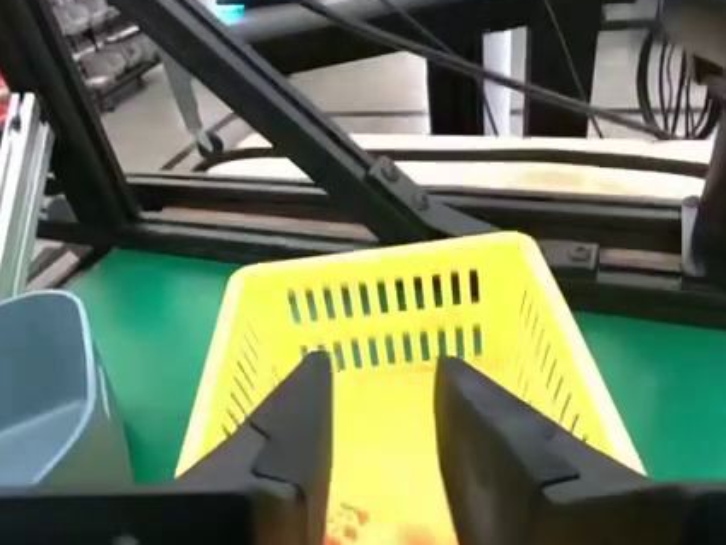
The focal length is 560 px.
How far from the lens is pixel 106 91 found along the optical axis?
3.095 meters

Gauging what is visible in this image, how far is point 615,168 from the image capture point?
33.1 cm

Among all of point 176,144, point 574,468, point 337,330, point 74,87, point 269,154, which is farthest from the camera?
point 176,144

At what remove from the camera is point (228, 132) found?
257.1 cm

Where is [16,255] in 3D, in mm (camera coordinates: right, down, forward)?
(-194, -10, 296)

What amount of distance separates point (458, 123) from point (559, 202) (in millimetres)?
961

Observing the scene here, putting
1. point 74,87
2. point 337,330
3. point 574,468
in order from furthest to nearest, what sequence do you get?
point 74,87 → point 337,330 → point 574,468

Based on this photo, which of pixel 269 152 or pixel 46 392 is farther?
pixel 269 152

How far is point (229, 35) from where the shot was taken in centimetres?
24.7

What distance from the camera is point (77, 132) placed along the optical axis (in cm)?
30.9

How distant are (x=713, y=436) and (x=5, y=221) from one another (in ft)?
1.122

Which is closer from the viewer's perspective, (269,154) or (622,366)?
(622,366)

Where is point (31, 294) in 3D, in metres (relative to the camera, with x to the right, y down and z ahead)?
(-0.133, 0.009, 0.212)

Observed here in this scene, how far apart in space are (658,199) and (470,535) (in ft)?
0.807

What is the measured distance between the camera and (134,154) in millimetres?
2506

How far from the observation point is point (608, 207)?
0.276 meters

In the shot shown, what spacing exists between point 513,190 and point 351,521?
0.639ft

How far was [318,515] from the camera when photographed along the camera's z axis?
0.082 m

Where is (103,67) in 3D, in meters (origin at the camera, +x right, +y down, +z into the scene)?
(-1.529, -1.205, 3.166)

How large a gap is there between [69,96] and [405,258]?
0.728ft

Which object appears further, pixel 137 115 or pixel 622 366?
pixel 137 115

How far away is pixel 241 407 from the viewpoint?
177 mm

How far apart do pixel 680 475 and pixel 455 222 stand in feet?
0.421
